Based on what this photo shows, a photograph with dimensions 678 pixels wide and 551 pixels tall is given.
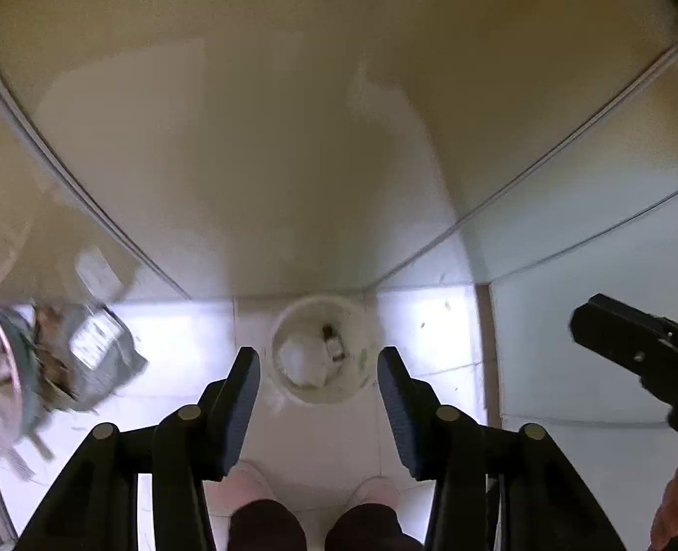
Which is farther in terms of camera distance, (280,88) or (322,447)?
(322,447)

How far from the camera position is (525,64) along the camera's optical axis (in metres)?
0.10

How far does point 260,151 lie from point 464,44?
0.406ft

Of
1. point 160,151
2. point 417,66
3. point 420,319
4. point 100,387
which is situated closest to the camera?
point 417,66

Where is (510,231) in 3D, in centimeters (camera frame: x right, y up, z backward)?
(22.7, 5.8, -35.2)

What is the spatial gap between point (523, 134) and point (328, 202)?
0.517 feet

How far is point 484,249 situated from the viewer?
1.401ft

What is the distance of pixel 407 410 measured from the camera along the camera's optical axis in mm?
79

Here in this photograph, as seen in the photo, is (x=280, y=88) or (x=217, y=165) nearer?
(x=280, y=88)

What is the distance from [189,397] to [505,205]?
657 millimetres

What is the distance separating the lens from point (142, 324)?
22.40 inches

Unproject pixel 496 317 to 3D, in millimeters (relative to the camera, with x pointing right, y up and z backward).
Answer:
(405, -105, -701)

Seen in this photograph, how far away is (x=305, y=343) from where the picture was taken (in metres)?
0.62

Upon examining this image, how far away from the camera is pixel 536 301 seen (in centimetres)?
56.7

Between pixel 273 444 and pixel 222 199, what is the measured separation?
0.55m

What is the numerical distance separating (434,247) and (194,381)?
0.54m

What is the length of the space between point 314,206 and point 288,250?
112mm

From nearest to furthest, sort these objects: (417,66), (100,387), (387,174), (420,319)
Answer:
(417,66) < (387,174) < (100,387) < (420,319)

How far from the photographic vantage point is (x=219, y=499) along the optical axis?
462 millimetres

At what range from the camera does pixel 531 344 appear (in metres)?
0.58

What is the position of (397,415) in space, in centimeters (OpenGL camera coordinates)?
(1.8, -4.3, -8.6)

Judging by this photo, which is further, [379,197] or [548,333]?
[548,333]

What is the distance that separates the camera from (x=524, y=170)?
20.5 cm
